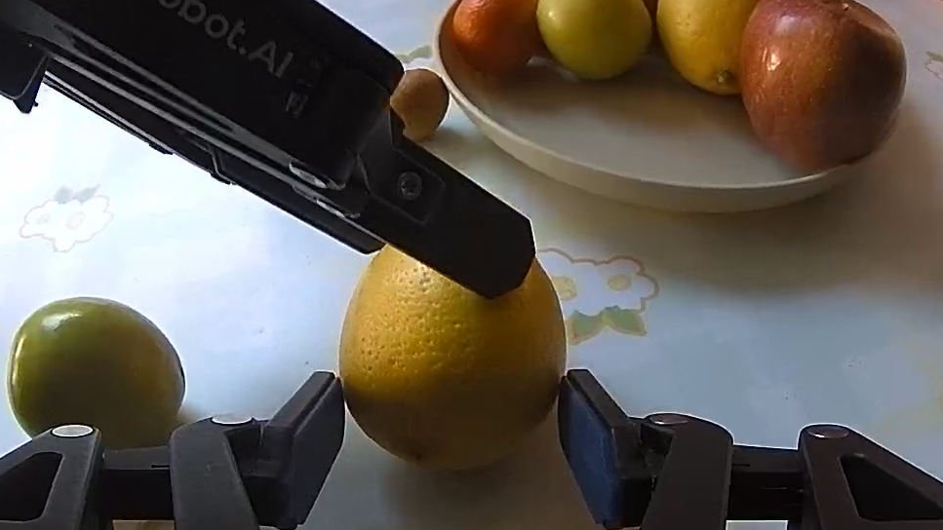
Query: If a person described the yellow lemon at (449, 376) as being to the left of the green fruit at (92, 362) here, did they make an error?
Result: Yes.
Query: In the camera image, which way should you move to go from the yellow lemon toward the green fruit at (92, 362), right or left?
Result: Left.
